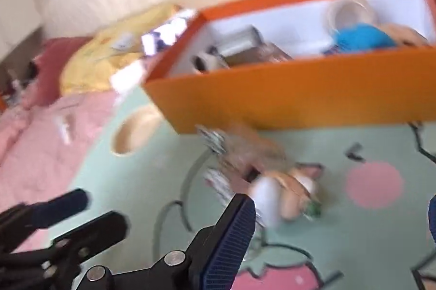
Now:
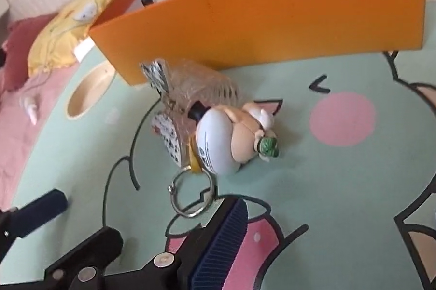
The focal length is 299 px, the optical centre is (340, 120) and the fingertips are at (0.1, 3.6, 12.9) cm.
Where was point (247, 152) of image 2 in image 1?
[294, 212]
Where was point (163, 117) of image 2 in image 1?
[217, 173]
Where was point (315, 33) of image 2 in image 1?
[352, 109]
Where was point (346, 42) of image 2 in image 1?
[379, 116]
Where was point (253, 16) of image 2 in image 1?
[299, 92]
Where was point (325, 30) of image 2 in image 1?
[361, 106]
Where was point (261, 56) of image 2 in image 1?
[303, 123]
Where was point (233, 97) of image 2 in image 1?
[280, 161]
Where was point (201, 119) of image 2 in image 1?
[254, 182]
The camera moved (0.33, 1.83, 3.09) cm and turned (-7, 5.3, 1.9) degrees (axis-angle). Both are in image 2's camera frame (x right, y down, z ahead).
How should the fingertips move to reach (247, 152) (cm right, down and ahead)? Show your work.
Match in image 1: (294, 212)
Lens distortion: too large to triangulate
Estimated depth ≈ 13.2 cm
Right of the camera ≈ -4.3 cm
Down from the camera ≈ 1.5 cm
Offset = (right, down, depth) - fingertips = (-4.3, 1.5, 13.2) - (0.1, 3.6, 12.9) = (-4.4, -2.1, 0.3) cm
Between the fingers? no
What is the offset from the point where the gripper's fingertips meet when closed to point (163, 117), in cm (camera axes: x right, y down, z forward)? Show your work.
Match in image 1: (217, 173)
Lens distortion: too large to triangulate
Estimated depth ≈ 15.2 cm
Right of the camera ≈ -10.3 cm
Down from the camera ≈ -0.2 cm
Offset = (right, down, depth) - fingertips = (-10.3, -0.2, 15.2) - (0.1, 3.6, 12.9) = (-10.4, -3.8, 2.3) cm
Between the fingers? no
